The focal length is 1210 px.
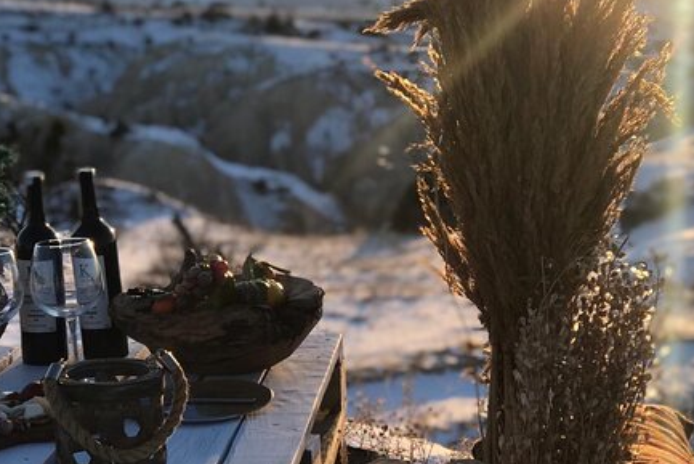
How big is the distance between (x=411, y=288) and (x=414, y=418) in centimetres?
466

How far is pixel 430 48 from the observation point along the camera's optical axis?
2.98m

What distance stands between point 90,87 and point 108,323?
32939mm

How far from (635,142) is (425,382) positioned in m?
5.63

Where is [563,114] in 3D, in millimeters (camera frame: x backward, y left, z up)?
(-2790, -500, 270)

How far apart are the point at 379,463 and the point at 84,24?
3865 cm

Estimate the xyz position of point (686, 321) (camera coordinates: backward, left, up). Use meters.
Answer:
(-9.56, -2.71, -0.72)

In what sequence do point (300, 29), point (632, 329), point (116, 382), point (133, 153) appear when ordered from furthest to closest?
point (300, 29)
point (133, 153)
point (632, 329)
point (116, 382)

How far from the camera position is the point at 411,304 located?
36.6 feet

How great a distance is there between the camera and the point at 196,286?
3335mm

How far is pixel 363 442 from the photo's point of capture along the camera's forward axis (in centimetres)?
506

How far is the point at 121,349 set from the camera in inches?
143

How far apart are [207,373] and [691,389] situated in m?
5.16

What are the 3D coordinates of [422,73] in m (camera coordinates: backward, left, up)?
(-2.99, -0.19, 0.39)

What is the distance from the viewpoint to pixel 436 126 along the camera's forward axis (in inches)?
117

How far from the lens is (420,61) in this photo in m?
2.96

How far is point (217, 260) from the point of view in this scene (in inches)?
131

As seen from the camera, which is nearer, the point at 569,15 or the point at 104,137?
the point at 569,15

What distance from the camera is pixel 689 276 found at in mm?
10731

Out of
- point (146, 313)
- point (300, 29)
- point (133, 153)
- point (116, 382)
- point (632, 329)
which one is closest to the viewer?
point (116, 382)

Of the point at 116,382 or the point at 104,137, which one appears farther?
the point at 104,137

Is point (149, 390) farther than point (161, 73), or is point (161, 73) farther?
point (161, 73)

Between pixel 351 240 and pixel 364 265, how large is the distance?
238 centimetres
